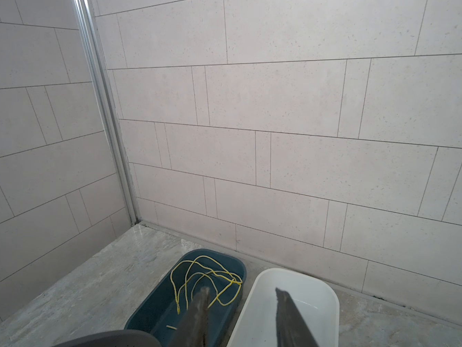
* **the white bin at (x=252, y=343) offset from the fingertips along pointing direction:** 19.2 cm
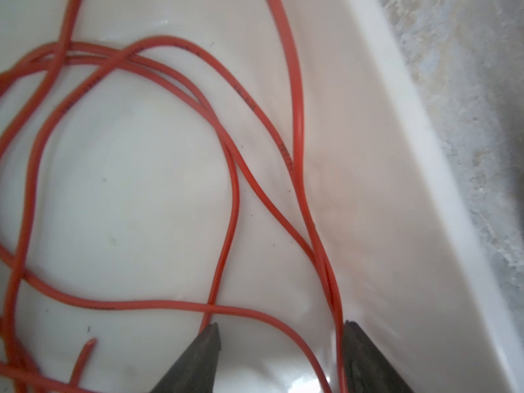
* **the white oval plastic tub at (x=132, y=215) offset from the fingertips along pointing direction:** 2.6 cm
